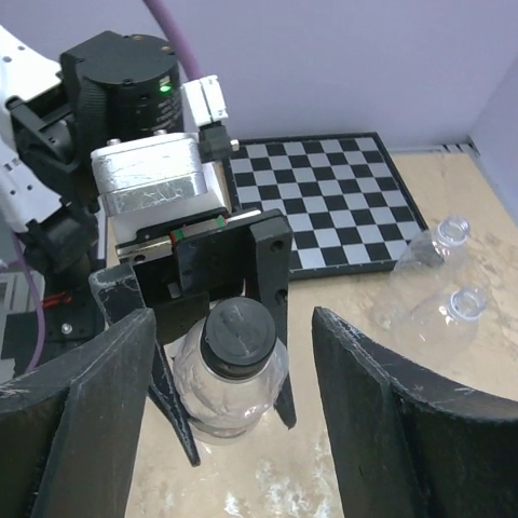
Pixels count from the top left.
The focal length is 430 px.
Of the two, the black cap near column 239, row 337 and the chessboard near column 341, row 193, the farther is the chessboard.
The real width of the black cap near column 239, row 337 is roughly 0.029 metres.
